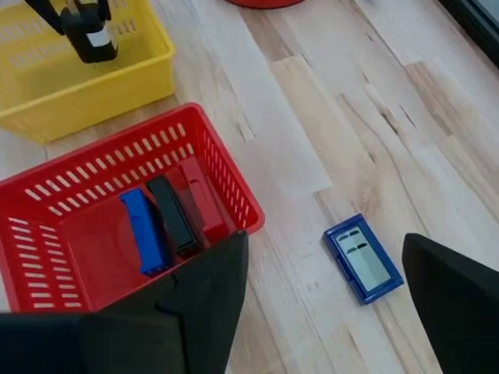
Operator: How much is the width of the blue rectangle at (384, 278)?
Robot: I'd estimate 4 centimetres.
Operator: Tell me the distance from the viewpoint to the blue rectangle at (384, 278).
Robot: The blue rectangle at (384, 278) sits about 25 centimetres away.
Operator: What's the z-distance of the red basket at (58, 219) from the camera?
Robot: About 26 centimetres.
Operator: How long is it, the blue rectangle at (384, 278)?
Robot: Estimated 6 centimetres.
